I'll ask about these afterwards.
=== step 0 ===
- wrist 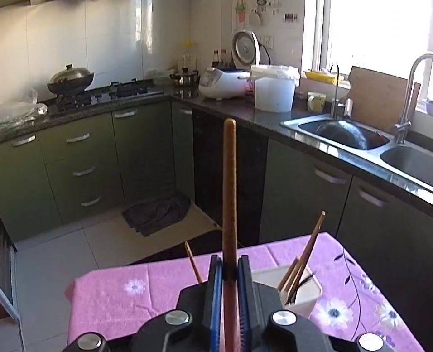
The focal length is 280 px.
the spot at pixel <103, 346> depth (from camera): 0.06 m.
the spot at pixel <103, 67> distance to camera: 1.89 m.
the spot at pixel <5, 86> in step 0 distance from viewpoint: 1.48 m.
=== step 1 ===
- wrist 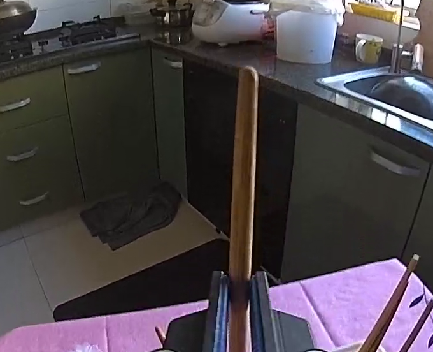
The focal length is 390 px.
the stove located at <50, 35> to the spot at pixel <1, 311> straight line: 1.24 m.
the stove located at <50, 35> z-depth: 1.66 m.
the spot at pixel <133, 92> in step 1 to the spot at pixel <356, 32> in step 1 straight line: 0.98 m.
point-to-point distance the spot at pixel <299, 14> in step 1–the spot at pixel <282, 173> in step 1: 0.50 m.
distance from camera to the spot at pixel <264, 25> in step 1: 1.38 m.
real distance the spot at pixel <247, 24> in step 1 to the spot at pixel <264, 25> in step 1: 0.07 m.
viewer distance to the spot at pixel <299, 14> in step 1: 1.11 m.
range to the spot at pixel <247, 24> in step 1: 1.35 m.
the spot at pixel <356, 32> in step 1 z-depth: 1.34 m.
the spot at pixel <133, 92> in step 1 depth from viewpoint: 1.69 m.
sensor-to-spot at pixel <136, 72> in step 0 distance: 2.06 m.
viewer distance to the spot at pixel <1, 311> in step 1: 1.29 m.
